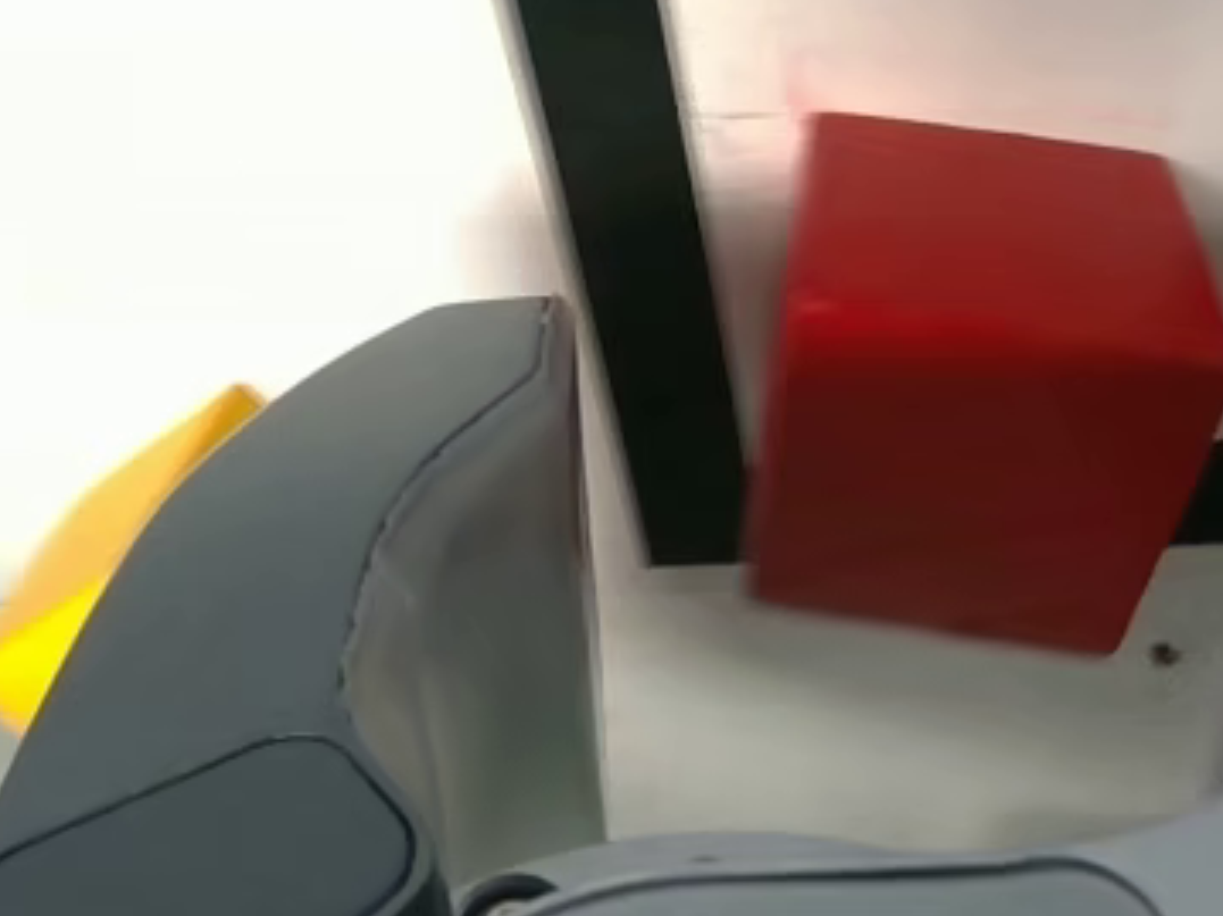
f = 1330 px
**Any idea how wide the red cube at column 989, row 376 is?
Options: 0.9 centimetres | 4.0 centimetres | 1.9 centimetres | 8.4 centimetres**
4.0 centimetres

